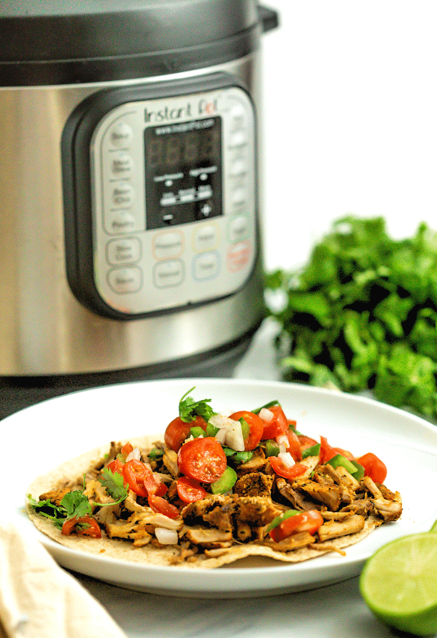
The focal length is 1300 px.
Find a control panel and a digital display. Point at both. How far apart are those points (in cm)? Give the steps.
Control panel: pixel (173, 200), depth ≈ 73.6 cm
Digital display: pixel (182, 171), depth ≈ 73.5 cm
Difference in the image plane ≈ 1.7 cm
Depth difference = 73.6 − 73.5 = 0.1 cm
Straight-line distance = √(difference in the image plane² + depth difference²) = √(1.7² + 0.1²) = 1.7 cm
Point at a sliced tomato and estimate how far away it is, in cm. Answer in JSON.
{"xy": [297, 525], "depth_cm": 60.1}
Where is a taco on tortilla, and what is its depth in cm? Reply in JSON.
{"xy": [215, 493], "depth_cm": 63.0}
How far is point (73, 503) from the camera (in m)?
0.620
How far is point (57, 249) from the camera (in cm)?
72.0
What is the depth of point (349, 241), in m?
0.936
